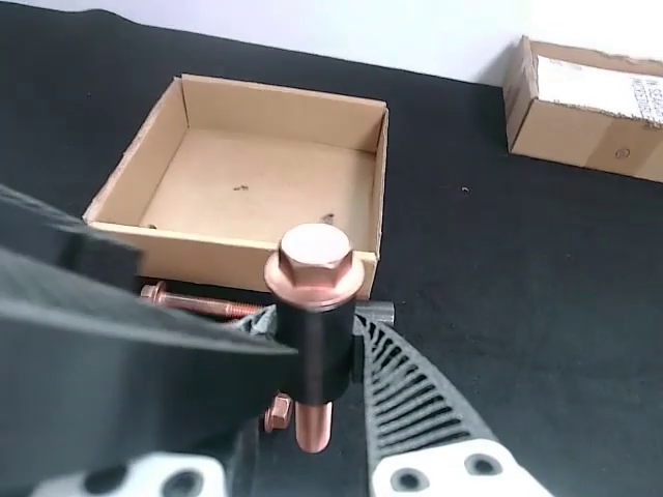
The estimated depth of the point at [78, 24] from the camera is 49 centimeters.
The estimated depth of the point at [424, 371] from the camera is 10 centimeters.
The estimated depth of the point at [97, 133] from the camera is 36 centimeters.
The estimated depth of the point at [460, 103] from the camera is 45 centimeters.
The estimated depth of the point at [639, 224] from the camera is 35 centimeters.
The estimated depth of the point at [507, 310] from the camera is 29 centimeters.
